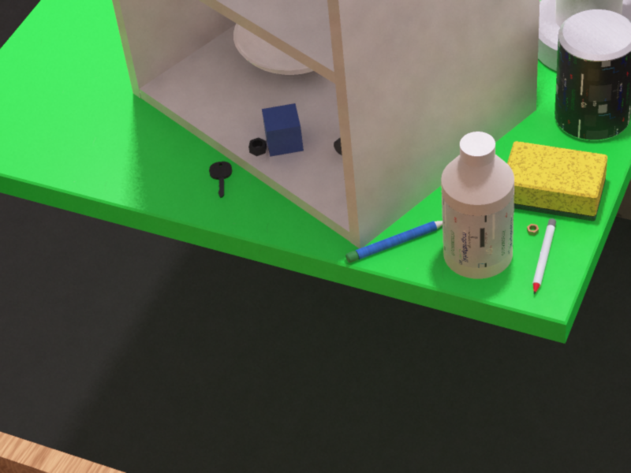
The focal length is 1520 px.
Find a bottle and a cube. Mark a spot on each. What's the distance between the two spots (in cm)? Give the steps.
Bottle: at (477, 209), depth ≈ 131.0 cm
Cube: at (282, 129), depth ≈ 146.5 cm
Difference in the image plane ≈ 18.9 cm
Depth difference = 146.5 - 131.0 = 15.5 cm
Distance = √(difference in the image plane² + depth difference²) = √(18.9² + 15.5²) = 24.4 cm
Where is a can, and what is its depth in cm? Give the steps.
Position in the image: (594, 75)
Edge pixels: (592, 9), (592, 140)
Apparent size = 140 - 9 = 131 px
Actual size ≈ 12.6 cm
Distance = focal length × actual size / apparent size = 1520 × 12.6 / 131 = 146.2 cm
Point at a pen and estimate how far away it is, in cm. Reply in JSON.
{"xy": [393, 241], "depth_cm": 140.5}
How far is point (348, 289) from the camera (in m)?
2.190
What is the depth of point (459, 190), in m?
1.309
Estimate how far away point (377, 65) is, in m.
1.283
